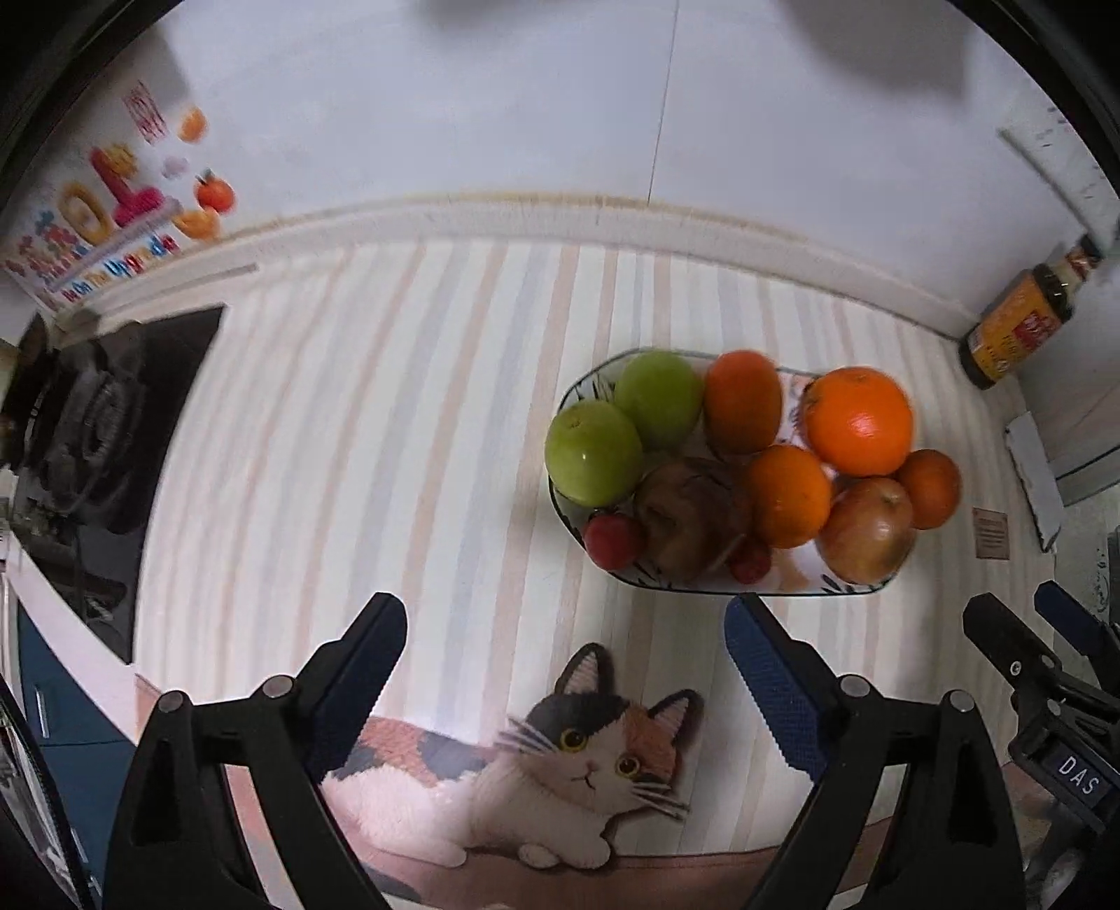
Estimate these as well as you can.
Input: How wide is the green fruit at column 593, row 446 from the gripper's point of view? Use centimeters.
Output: 5.1 centimeters
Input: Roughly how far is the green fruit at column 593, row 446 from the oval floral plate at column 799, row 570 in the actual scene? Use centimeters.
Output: 16.0 centimeters
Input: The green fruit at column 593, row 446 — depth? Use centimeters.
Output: 21.3 centimeters
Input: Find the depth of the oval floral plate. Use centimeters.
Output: 24.3 centimeters
